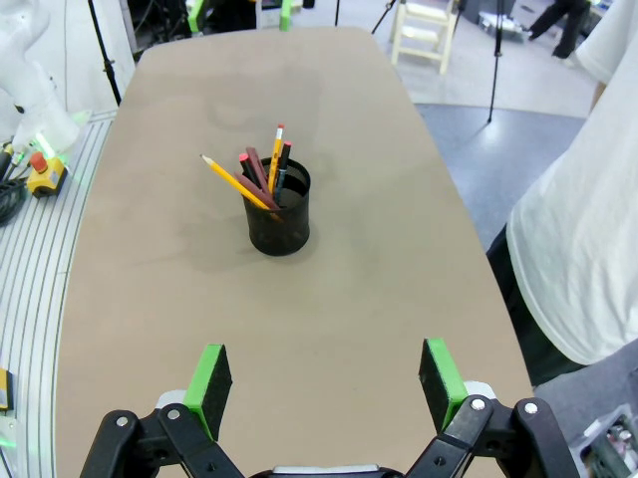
> Tell me the distance from the viewpoint to the yellow-orange pen at <234, 183>.
38.1 cm
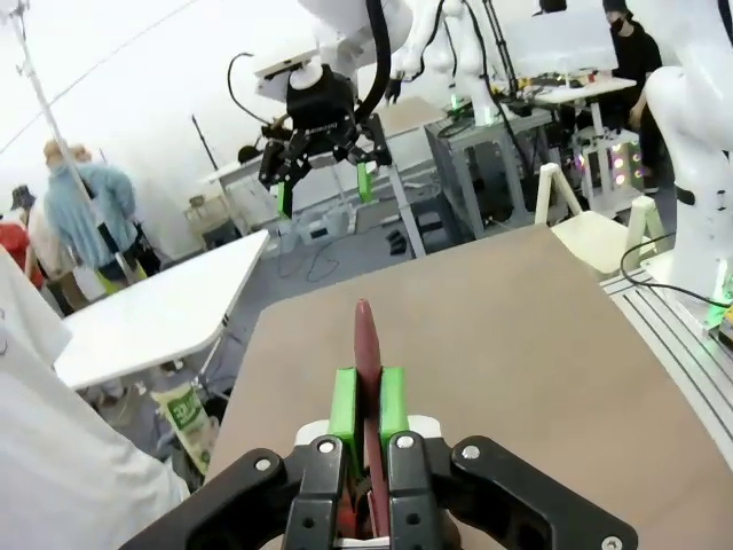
> Tell me the distance from the viewpoint to the pen at <364, 350>.
14.5 cm
